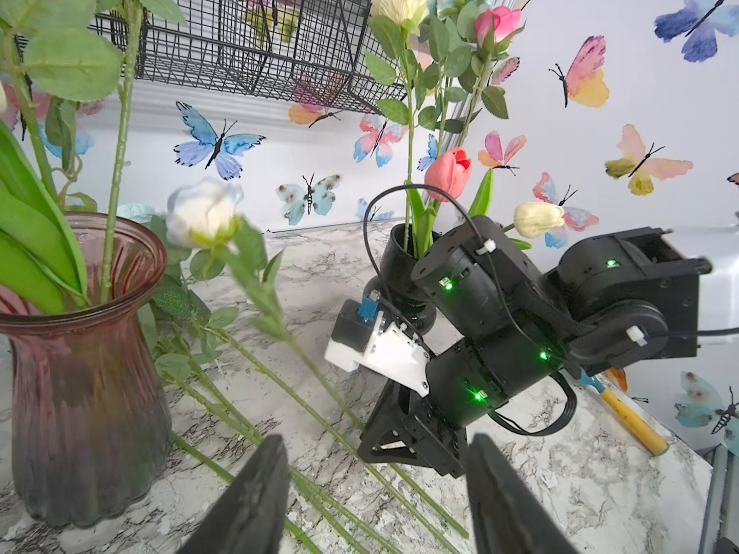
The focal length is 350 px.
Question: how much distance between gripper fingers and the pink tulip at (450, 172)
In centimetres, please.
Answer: Close to 22.2 centimetres.

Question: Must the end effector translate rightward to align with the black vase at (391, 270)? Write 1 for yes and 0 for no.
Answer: 1

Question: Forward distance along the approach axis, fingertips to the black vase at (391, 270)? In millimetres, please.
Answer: 297 millimetres in the pointing direction.

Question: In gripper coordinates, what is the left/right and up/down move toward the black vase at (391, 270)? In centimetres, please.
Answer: Go 2.5 centimetres to the right and 11.7 centimetres down.

